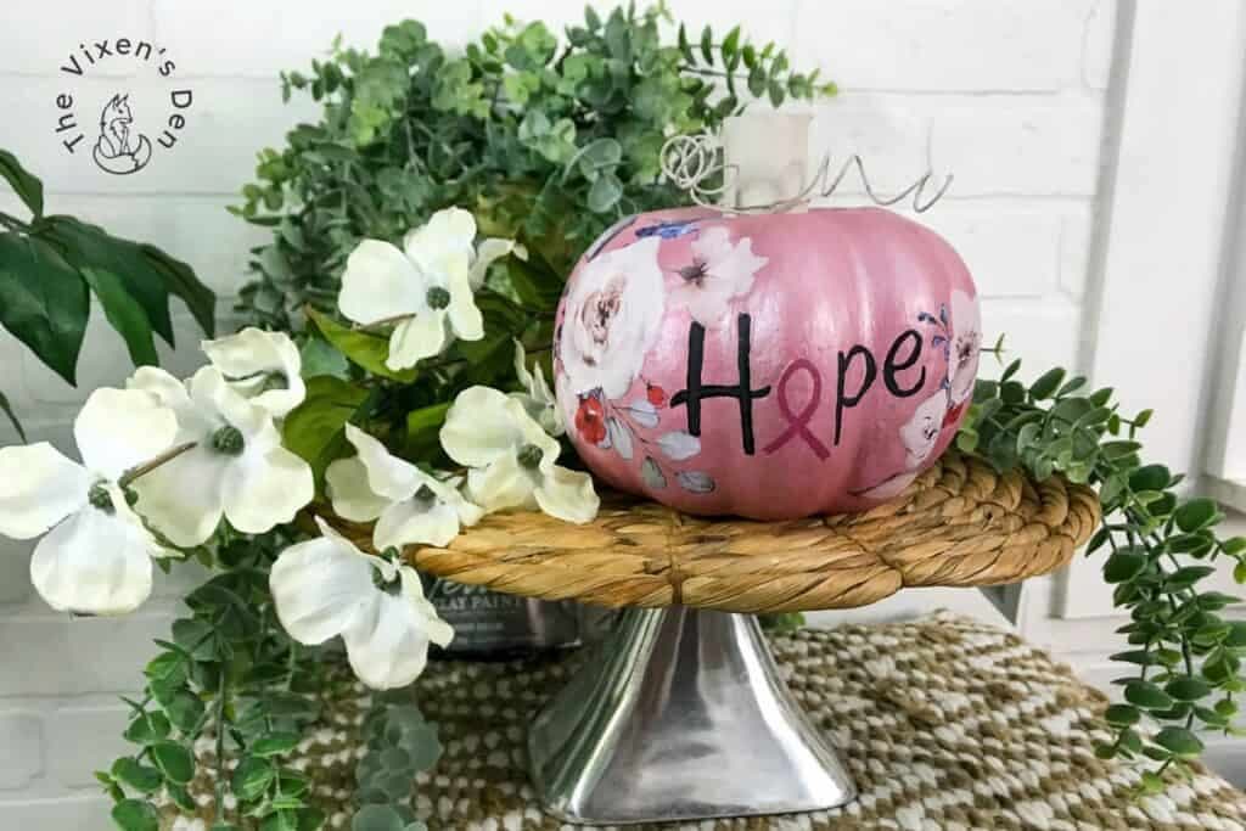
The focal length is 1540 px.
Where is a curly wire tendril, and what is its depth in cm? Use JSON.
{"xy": [707, 166], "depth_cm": 79.3}
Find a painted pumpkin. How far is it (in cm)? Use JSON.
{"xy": [768, 358], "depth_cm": 65.2}
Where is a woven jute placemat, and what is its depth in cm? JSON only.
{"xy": [780, 556], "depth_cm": 64.9}
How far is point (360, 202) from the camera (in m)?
0.873
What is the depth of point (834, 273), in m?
0.661
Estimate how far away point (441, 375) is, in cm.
80.8
